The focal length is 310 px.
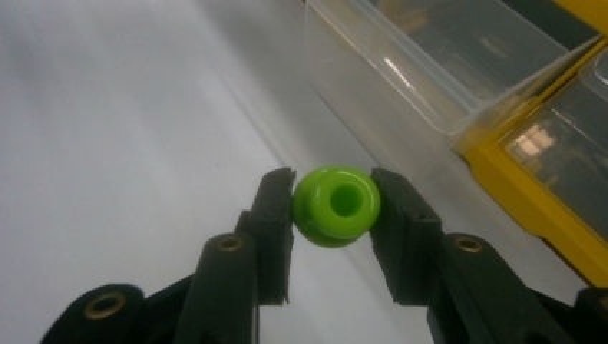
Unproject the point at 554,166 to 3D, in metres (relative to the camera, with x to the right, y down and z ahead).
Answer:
(0.149, -0.003, 0.184)

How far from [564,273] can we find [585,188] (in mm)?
59

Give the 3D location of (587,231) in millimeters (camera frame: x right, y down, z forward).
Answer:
(166, 35, 181)

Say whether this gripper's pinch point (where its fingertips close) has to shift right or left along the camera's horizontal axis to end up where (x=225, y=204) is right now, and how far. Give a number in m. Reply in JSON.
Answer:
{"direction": "left", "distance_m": 0.057}

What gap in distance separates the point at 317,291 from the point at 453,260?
4.94 inches

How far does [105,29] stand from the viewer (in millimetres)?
255

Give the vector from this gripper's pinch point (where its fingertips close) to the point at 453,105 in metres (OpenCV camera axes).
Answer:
(0.048, -0.032, 0.006)

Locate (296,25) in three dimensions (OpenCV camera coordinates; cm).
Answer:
(-0.7, -13.3, 28.2)

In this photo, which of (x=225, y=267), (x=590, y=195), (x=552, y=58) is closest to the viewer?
(x=225, y=267)

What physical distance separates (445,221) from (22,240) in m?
0.25

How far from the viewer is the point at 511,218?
211 millimetres

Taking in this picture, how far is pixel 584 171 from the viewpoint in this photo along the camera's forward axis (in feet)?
0.56

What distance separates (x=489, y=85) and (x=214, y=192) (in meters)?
0.18

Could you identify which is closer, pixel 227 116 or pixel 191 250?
pixel 191 250

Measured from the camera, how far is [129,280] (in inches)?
6.58

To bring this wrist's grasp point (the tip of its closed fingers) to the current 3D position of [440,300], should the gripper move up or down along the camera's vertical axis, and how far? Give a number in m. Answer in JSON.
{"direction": "down", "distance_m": 0.021}

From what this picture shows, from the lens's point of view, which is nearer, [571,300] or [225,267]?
[225,267]

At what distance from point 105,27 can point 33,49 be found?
0.05 metres

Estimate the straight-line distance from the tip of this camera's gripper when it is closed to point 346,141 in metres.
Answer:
0.12

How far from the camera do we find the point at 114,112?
217 millimetres

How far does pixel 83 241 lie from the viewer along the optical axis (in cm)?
17.4

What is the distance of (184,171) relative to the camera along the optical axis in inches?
7.94

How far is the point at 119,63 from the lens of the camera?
23.9 cm

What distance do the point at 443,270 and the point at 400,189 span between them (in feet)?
0.09

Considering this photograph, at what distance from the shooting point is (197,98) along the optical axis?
0.758 ft

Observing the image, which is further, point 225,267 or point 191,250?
point 191,250

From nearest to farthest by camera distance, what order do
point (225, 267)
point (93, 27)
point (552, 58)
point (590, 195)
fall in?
point (225, 267) → point (552, 58) → point (590, 195) → point (93, 27)
